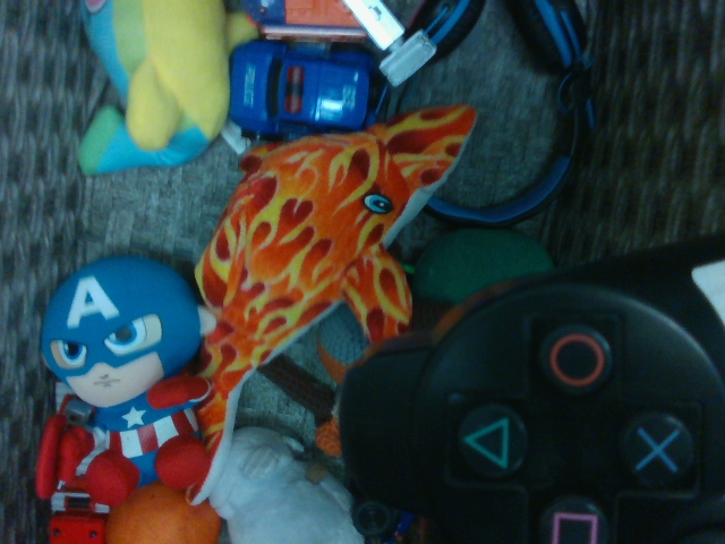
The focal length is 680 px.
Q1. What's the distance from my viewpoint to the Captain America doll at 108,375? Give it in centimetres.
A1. About 38.0 centimetres.

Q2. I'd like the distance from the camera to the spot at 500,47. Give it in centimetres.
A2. I'd estimate 41.9 centimetres.

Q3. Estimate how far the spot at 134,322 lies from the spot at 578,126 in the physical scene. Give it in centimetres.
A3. 27.8 centimetres

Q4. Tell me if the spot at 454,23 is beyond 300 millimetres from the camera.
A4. Yes

